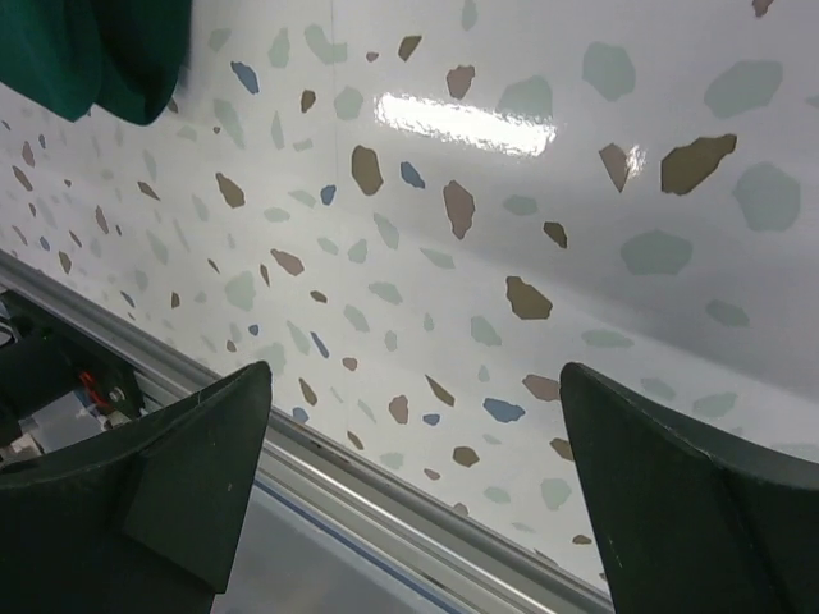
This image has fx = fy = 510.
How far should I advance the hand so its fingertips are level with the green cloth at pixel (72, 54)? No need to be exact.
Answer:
About 5 in
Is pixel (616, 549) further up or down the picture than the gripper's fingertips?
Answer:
Down
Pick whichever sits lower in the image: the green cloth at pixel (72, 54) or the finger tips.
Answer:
The finger tips
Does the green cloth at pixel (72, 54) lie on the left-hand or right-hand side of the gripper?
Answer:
Left
